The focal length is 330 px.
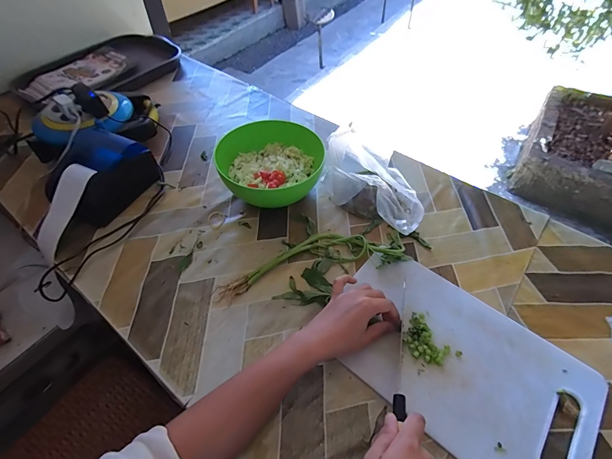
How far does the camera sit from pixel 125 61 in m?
0.91

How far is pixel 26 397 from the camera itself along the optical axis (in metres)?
0.68

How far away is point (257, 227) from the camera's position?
573 mm

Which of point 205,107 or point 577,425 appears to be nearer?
point 577,425

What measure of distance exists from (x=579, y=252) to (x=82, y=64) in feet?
4.05

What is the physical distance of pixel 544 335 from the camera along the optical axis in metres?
0.46

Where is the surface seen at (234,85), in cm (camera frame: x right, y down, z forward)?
(-18.9, -38.0, 87.7)

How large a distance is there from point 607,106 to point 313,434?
2.76m

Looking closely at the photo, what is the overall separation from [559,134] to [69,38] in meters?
2.40

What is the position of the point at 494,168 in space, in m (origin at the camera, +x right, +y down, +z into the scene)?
(1.203, -0.388, 2.114)

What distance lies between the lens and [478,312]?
470mm

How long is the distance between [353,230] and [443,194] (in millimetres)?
196

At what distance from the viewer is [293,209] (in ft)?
1.94

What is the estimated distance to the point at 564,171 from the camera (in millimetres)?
1758

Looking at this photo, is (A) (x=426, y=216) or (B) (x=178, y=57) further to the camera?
(B) (x=178, y=57)

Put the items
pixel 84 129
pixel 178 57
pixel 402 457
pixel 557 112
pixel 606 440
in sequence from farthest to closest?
pixel 557 112 → pixel 178 57 → pixel 84 129 → pixel 606 440 → pixel 402 457

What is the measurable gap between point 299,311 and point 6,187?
0.62 meters

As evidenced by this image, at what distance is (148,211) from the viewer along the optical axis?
1.942 ft

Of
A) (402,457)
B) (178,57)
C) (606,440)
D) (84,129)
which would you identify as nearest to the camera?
(402,457)

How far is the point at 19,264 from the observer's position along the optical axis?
28.54 inches

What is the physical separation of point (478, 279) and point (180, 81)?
87.3 centimetres

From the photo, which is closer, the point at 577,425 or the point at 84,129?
the point at 577,425

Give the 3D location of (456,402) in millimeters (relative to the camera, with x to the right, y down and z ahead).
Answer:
(180, 207, 396)
